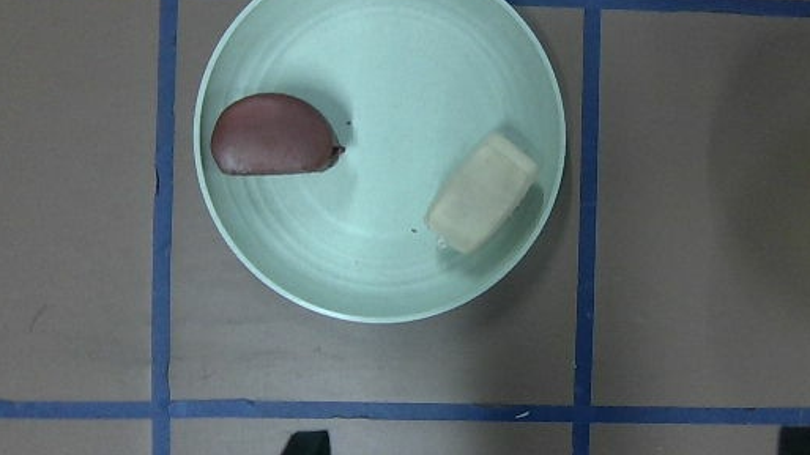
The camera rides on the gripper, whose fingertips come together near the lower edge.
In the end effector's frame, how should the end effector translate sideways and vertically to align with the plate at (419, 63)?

left: 2.1 inches, up: 3.9 inches

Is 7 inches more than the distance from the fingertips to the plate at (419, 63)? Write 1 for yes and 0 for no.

0

